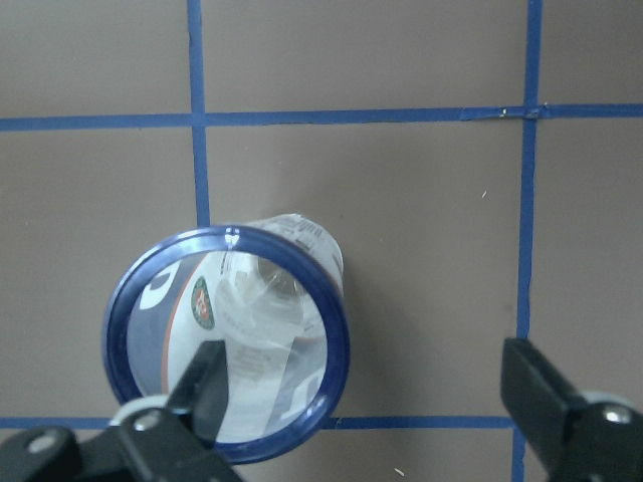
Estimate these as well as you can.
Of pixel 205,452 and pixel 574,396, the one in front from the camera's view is pixel 205,452.
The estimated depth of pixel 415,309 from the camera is 356 mm.
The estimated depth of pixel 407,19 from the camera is 338 mm.
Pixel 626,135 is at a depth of 341 mm.
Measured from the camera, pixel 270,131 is 347 mm away.
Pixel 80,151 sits 352 mm from the camera.
